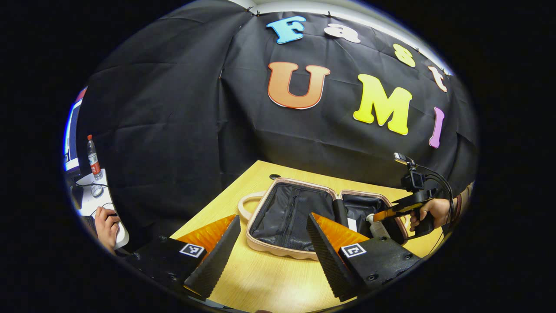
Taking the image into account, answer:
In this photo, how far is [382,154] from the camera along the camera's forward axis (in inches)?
21.34

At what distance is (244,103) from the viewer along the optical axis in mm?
594

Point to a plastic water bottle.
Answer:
(92, 158)

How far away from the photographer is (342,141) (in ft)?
1.894

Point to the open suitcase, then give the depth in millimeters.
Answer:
[260,244], 224 millimeters

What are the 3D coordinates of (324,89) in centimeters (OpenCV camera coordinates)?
(20.9, -34.7, 52.0)

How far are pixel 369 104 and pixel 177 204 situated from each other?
1.092 meters

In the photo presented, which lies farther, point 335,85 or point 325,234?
point 335,85

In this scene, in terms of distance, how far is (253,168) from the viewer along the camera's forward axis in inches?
24.75

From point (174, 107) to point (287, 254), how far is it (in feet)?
2.207

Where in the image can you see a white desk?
(93,202)

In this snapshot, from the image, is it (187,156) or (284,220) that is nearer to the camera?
(284,220)

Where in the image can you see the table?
(260, 278)

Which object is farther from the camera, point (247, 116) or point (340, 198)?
point (247, 116)

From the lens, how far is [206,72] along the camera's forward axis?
45.5 cm

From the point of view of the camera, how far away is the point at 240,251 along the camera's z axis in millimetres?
229

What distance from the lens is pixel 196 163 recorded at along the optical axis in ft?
1.911

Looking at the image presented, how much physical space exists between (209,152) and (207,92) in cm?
33.0

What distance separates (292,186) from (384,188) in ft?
1.762

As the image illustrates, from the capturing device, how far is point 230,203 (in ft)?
1.227

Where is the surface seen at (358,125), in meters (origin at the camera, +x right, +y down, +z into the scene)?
(0.366, -0.166, 0.532)
